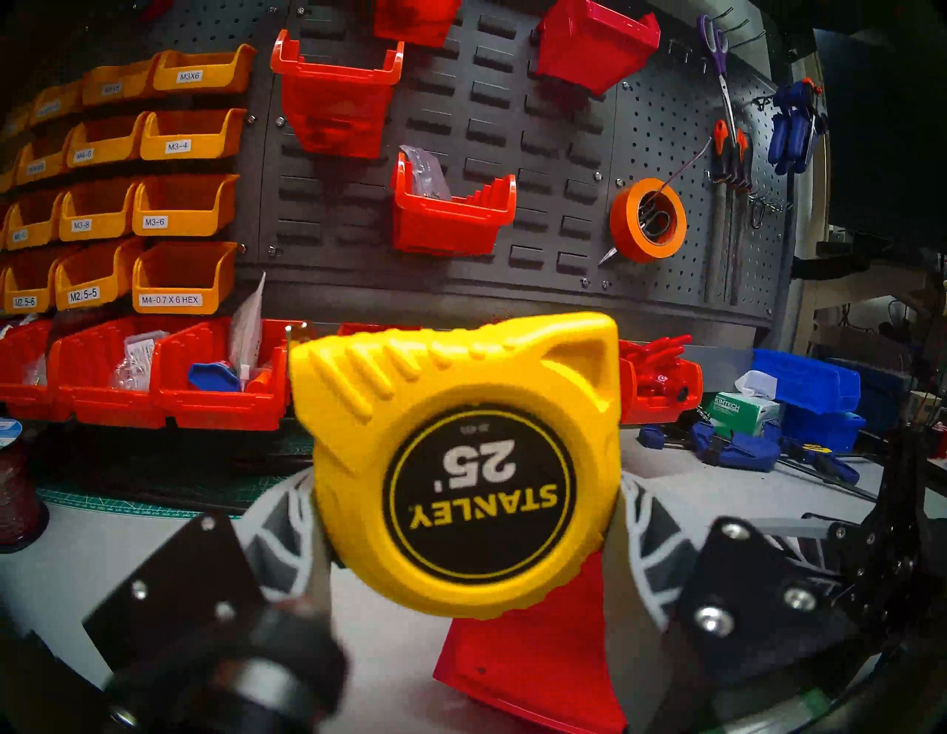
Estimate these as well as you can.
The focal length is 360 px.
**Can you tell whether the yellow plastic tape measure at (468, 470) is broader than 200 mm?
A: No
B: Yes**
A

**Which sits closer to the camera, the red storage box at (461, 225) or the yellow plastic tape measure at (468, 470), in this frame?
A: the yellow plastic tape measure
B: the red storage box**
A

